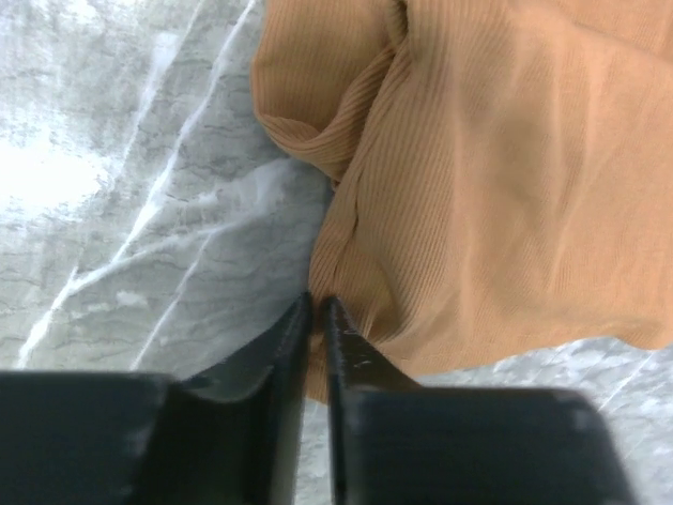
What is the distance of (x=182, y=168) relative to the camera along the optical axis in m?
0.12

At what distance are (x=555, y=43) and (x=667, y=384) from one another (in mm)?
265

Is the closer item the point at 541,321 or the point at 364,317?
the point at 364,317

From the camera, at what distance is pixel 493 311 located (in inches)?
6.83

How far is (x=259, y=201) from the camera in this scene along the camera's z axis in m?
0.13

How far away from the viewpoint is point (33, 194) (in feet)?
0.36

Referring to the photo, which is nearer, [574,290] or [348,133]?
[348,133]

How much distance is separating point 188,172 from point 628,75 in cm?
14.8

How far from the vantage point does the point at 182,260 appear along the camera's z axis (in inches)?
5.12

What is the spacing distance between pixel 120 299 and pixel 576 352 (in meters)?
0.22

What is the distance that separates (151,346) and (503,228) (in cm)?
12.9

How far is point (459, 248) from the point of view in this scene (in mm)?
137

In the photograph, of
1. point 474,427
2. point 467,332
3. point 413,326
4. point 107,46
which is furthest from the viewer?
point 467,332

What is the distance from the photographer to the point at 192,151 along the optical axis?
0.12 metres

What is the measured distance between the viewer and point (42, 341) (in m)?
0.12

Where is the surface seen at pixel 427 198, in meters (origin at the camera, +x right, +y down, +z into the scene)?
(0.025, -0.015, 0.117)

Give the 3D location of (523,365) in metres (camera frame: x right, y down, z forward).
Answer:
(0.095, 0.058, 0.212)

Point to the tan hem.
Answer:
[462,212]
